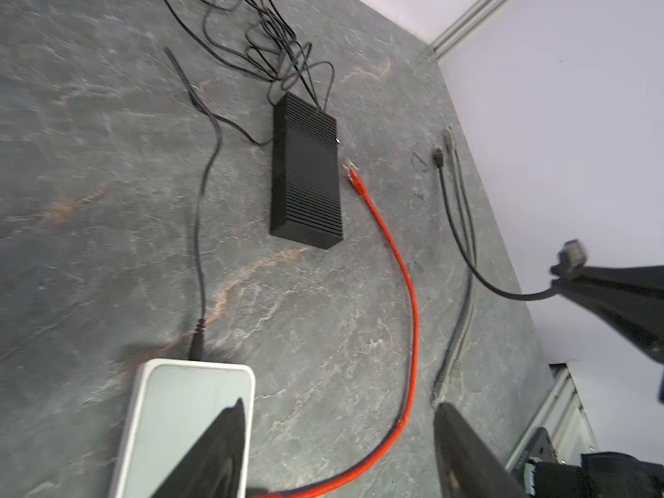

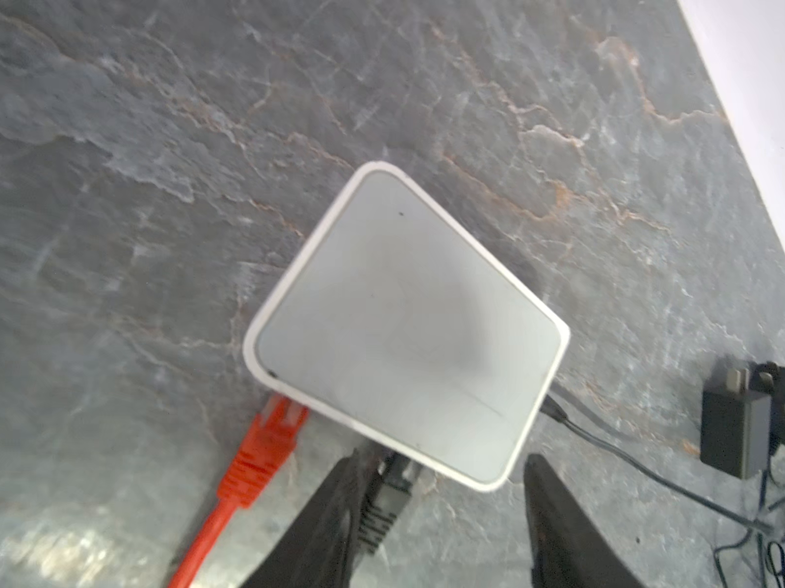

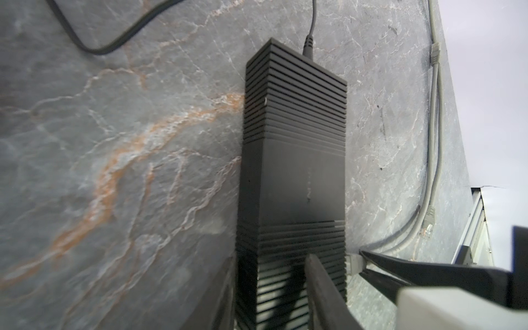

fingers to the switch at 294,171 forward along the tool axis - 2.5 centimeters
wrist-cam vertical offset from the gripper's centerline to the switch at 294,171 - up: 3.9 centimeters
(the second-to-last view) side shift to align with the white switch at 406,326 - left: 0.8 centimeters
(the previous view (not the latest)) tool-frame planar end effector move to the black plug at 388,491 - left: 1.5 centimeters and down: 2.5 centimeters
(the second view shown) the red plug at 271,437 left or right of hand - left
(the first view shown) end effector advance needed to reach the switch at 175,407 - 6.7 centimeters
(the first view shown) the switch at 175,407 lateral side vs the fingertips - left
